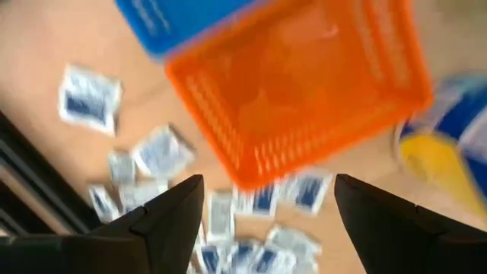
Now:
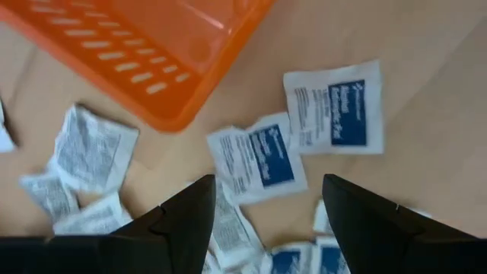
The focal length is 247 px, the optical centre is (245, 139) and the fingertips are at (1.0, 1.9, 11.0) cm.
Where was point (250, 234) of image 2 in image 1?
[232, 229]
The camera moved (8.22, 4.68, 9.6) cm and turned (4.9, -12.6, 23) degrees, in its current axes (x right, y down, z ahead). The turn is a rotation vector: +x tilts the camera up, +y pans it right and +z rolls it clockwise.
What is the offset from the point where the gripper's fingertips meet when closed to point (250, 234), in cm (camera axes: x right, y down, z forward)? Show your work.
In image 1: (232, 229)
Lens distortion: small
With the camera's turn undone = (232, 229) rotated by (-4.9, 12.6, -23) degrees = (329, 243)
Shift in x = 329 − 250 = 79 px
Pixels from centre = 329 − 245 = 84 px
Depth = (focal length × move right − pixels from centre × move ahead) / shift = (247 × 8.22 − 84 × 9.6) / 79 = (2030.34 − 806.4) / 79 = 1223.94 / 79 = 15.5 cm
Right of the camera = (x − centre x) × depth / focal length = (250 − 245) × 15.5 / 247 = 0.3 cm
Down from the camera = (y − centre y) × depth / focal length = (234 − 139) × 15.5 / 247 = 6.0 cm
Offset = (right, down, depth) − fingertips = (0.3, 6.0, 15.5) − (1.0, 1.9, 11.0) = (-0.7, 4.1, 4.5) cm
If I closed now, would that point be between the fingertips? no
